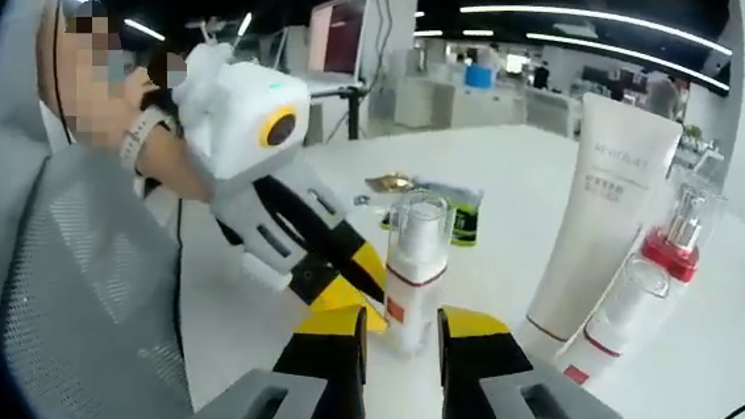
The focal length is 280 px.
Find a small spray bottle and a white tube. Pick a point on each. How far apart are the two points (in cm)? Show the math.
Small spray bottle: pixel (421, 216), depth ≈ 13.0 cm
White tube: pixel (628, 144), depth ≈ 10.9 cm
Gap across the image ≈ 11.4 cm
Depth gap = 13.0 − 10.9 = 2.1 cm
Straight-line distance = √(gap across the image² + depth gap²) = √(11.4² + 2.1²) = 11.6 cm
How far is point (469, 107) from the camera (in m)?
2.799
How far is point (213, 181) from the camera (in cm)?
13.1
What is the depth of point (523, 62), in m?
4.339
